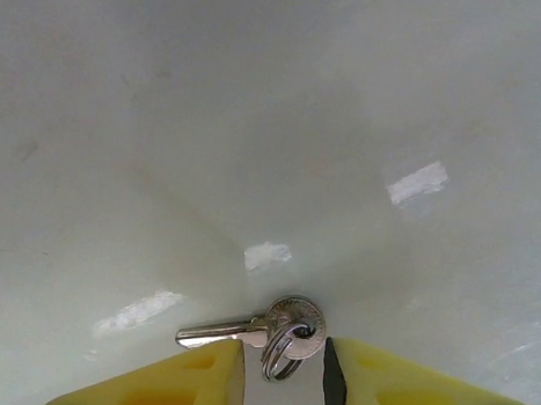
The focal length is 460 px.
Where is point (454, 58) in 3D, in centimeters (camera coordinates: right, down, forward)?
(3.3, -2.6, 8.0)

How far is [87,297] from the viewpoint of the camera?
0.100 metres

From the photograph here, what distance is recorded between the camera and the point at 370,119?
0.277 ft

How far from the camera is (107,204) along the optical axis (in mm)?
90

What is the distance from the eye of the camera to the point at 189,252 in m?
0.096

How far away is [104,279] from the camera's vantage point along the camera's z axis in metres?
0.098

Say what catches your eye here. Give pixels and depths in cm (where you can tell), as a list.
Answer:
- key [260,330]: 10.4 cm
- wire ring [285,356]

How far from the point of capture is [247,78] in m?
0.080

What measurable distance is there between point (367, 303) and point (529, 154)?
0.046 m

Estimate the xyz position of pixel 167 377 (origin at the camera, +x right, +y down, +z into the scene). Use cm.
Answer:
(-1.7, 2.9, 7.5)

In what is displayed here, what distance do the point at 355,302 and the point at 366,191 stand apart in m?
0.028

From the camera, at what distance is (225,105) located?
82mm

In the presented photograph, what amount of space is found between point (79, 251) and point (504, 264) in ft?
0.301

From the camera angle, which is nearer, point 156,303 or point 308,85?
point 308,85

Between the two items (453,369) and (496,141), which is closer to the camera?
(496,141)

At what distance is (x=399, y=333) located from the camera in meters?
0.107

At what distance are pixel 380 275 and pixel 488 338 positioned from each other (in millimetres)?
35
